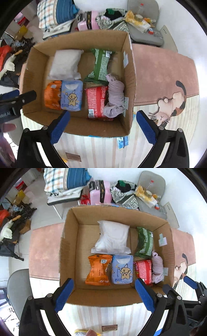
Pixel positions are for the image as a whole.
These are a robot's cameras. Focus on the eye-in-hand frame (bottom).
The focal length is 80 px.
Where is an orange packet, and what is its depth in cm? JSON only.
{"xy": [98, 270], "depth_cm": 22.7}
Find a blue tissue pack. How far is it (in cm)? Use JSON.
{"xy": [122, 270], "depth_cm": 24.5}
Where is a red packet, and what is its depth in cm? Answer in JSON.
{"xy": [144, 271], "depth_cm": 24.3}
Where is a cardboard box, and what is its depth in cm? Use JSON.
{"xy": [103, 297], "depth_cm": 20.0}
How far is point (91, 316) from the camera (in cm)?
25.2
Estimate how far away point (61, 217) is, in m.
0.978
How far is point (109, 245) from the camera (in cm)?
22.9
